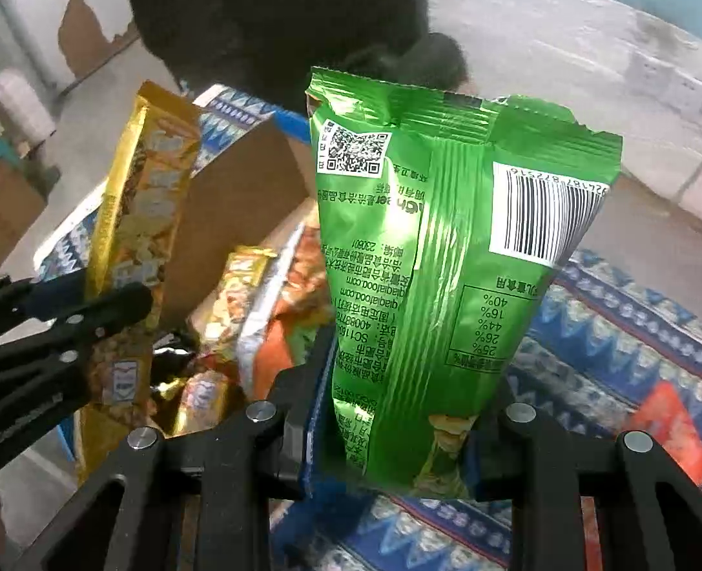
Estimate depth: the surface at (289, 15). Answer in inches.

About 23.2 in.

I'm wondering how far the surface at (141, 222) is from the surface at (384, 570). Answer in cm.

About 26.0 cm.

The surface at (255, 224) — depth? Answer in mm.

About 379 mm.

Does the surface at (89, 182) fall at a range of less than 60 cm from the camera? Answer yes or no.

No.

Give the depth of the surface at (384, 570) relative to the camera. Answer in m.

About 0.222 m.

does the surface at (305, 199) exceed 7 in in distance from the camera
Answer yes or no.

Yes.

